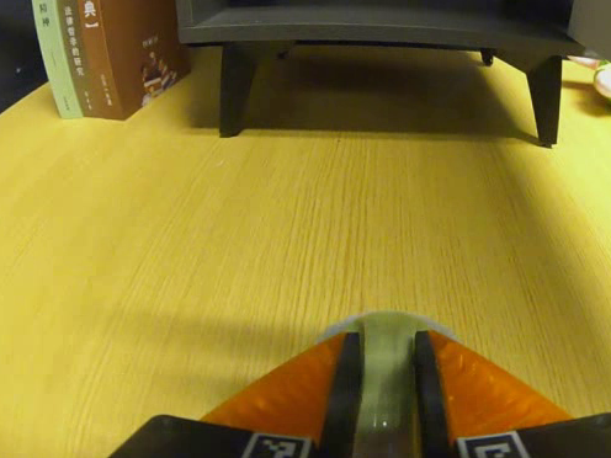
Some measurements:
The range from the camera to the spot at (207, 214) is 29.0 centimetres.
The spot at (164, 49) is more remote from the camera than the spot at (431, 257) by 18.5 centimetres.
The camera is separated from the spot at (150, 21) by 38.8 centimetres.
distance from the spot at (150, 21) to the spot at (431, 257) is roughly 42.9 centimetres
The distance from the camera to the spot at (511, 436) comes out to 6.8 centimetres.
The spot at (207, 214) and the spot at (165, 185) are 6.1 centimetres apart.
